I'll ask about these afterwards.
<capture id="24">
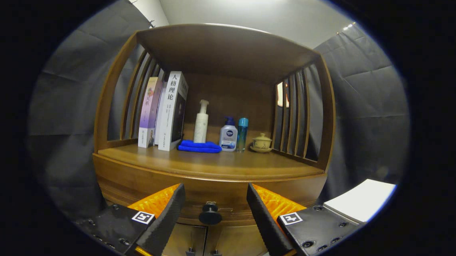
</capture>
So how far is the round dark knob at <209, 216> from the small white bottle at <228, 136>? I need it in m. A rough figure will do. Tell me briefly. About 0.32 meters apart.
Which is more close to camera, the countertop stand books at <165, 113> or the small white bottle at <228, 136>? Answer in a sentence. The countertop stand books are nearer the lens.
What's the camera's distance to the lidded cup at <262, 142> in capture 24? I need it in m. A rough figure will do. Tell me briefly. Close to 0.48 meters.
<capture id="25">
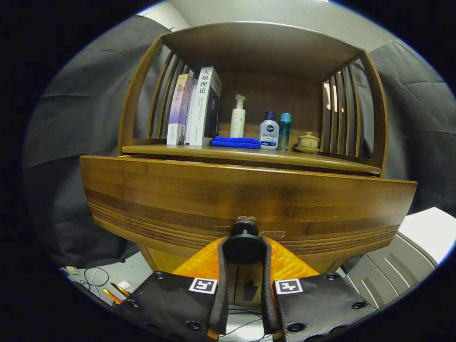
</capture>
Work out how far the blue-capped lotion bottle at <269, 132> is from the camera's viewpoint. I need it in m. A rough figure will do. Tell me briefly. 0.45 meters, roughly.
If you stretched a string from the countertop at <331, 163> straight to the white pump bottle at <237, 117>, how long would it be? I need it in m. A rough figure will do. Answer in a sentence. It's about 0.33 meters.
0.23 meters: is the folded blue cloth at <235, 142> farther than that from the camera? yes
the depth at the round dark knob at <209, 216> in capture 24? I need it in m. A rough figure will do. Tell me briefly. Roughly 0.15 meters.
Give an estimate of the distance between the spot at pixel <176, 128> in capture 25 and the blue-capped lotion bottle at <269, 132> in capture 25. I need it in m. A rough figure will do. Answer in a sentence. It comes to 0.27 meters.
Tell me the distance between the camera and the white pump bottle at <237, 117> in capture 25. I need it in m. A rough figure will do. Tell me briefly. Maybe 0.46 meters.
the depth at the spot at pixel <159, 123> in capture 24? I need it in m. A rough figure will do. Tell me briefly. Depth: 0.36 meters.
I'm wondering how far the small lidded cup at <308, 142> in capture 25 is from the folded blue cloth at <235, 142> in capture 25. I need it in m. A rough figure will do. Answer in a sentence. The distance is about 0.24 meters.
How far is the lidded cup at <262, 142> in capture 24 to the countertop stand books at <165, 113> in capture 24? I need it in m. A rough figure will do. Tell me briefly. approx 0.35 meters
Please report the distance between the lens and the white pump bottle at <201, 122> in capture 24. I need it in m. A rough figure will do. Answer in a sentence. It's about 0.45 meters away.
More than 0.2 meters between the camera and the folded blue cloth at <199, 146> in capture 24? yes
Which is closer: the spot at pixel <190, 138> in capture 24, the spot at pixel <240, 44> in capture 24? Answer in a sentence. It's the spot at pixel <240, 44> in capture 24.
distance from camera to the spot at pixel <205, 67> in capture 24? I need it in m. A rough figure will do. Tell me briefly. 0.49 meters, roughly.
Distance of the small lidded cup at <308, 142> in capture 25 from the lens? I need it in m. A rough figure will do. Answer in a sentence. It's roughly 0.44 meters from the lens.
